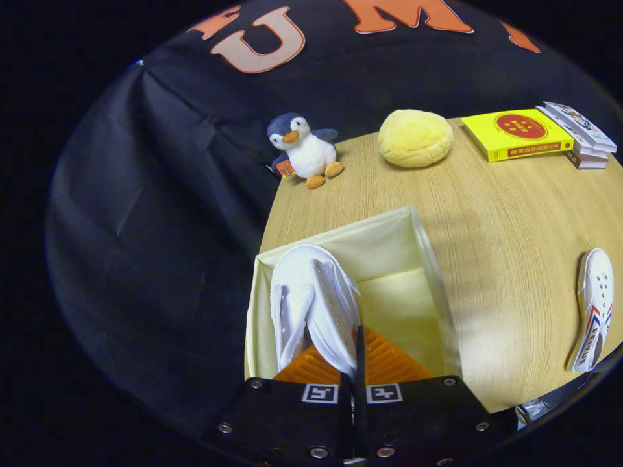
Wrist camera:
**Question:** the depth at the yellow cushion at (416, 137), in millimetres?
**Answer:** 323 millimetres

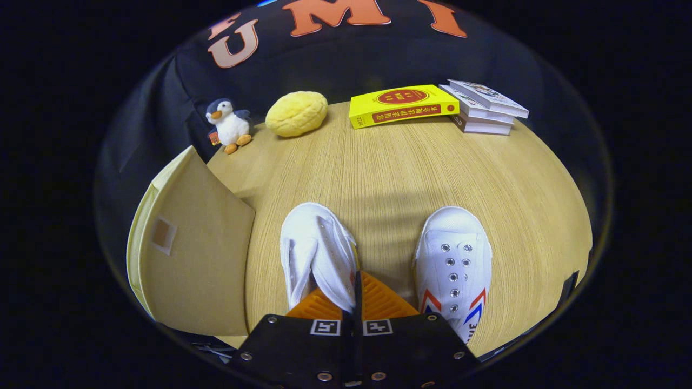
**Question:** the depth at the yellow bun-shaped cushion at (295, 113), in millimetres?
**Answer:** 346 millimetres

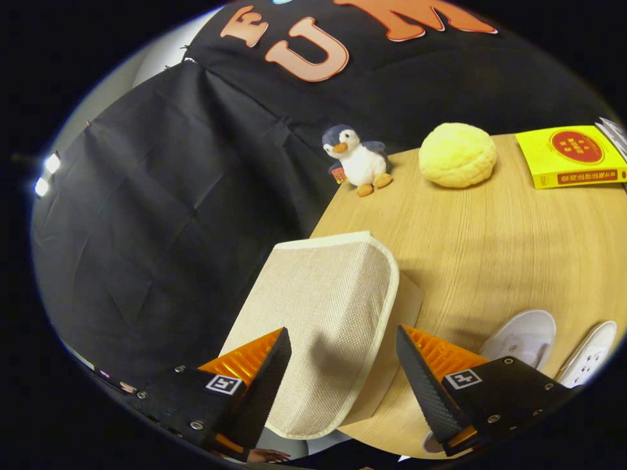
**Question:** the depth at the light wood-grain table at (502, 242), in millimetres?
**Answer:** 233 millimetres

